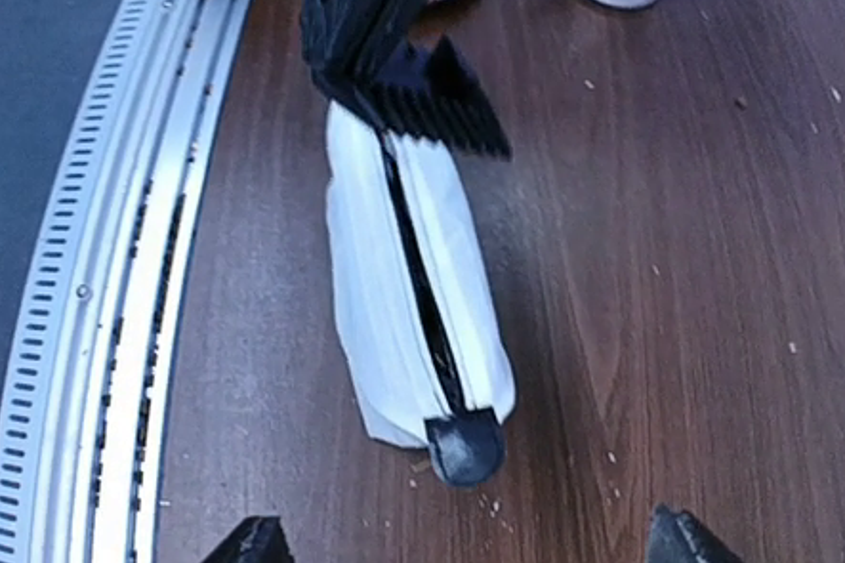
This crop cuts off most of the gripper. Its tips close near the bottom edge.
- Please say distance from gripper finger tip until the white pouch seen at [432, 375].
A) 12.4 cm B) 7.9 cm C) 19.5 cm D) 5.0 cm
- C
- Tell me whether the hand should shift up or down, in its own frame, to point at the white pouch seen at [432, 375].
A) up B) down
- B
